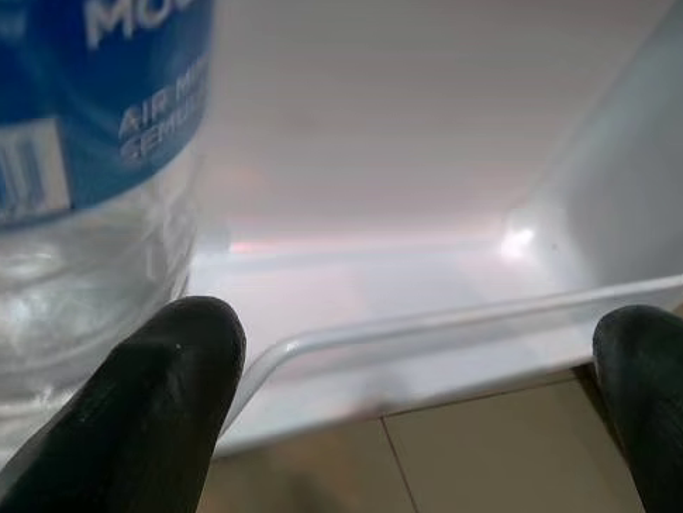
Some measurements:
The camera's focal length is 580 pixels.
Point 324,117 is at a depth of 16.1 cm.
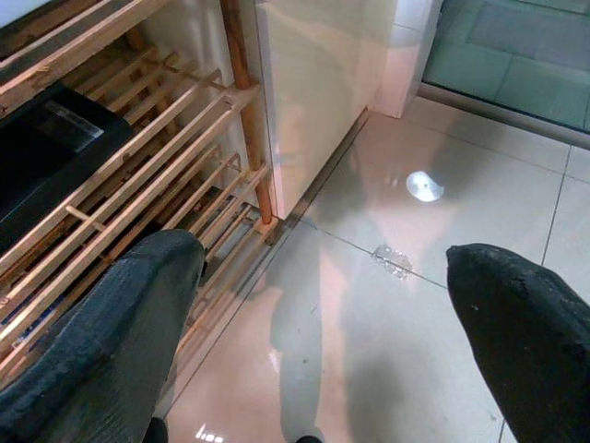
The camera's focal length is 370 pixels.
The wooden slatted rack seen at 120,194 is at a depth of 42.1 cm.
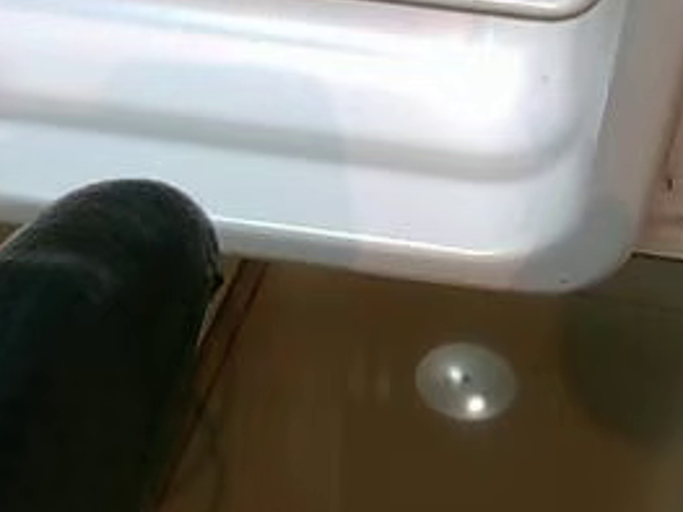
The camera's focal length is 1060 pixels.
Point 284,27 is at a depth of 25.3 cm.
